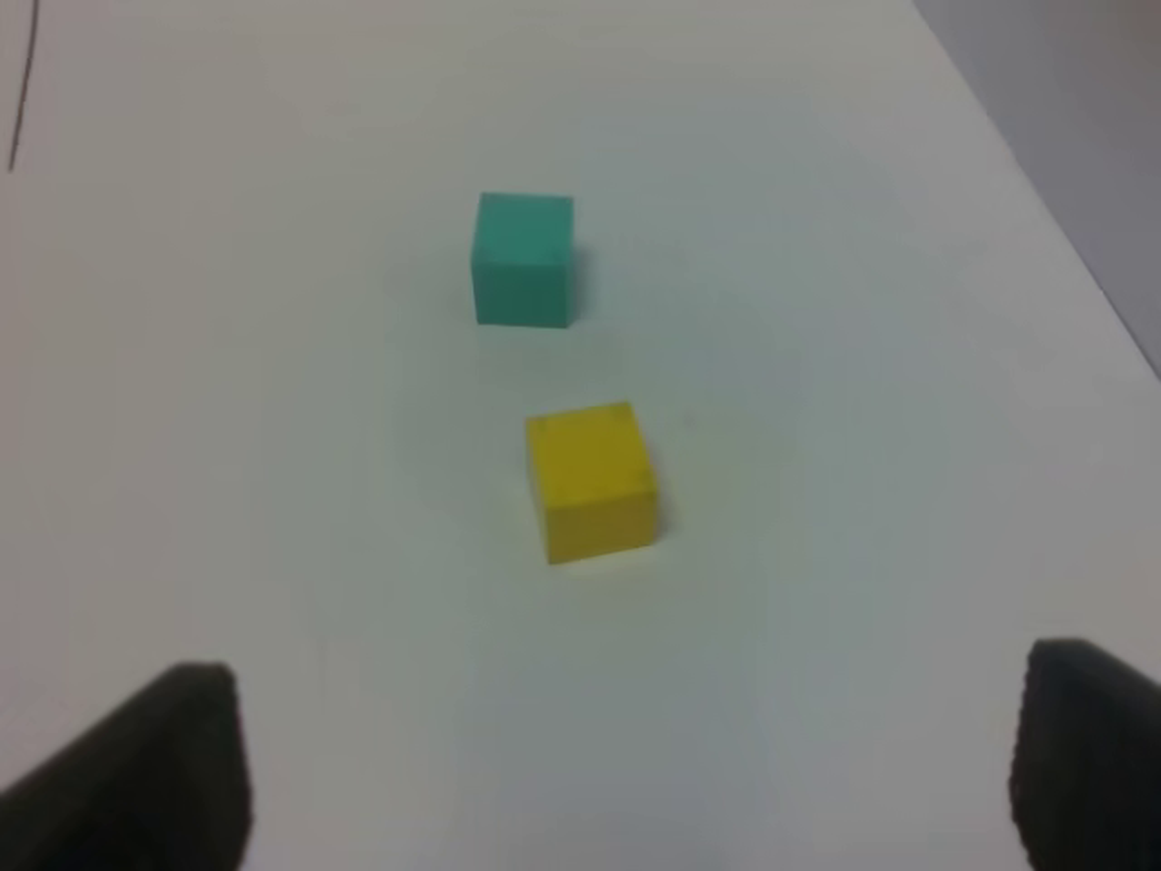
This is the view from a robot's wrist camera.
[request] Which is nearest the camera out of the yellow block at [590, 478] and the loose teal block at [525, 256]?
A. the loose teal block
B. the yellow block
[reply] B
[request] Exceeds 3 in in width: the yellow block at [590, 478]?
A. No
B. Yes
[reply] A
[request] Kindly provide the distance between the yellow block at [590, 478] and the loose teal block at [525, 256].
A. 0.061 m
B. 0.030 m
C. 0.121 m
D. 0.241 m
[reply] C
